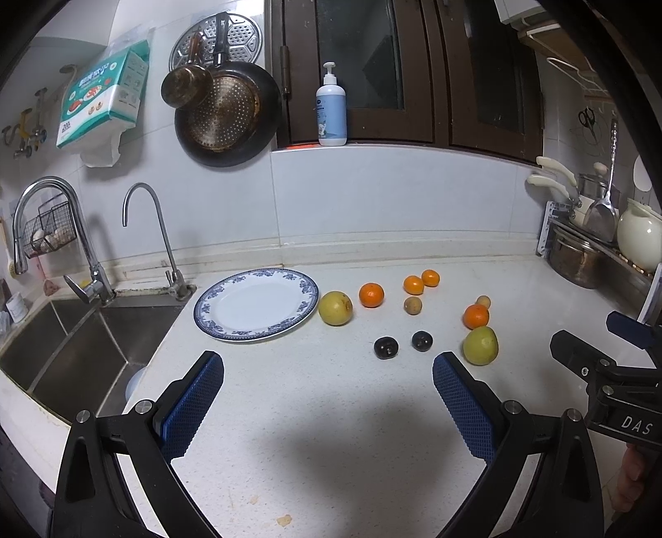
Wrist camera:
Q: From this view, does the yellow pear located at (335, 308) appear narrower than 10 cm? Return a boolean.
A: True
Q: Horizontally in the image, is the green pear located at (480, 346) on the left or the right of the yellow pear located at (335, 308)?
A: Right.
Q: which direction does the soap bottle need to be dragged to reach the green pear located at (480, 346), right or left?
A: Right.
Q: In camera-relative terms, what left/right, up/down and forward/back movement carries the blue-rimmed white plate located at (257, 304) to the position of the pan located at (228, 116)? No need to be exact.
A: Left by 6 cm, up by 34 cm and back by 5 cm.
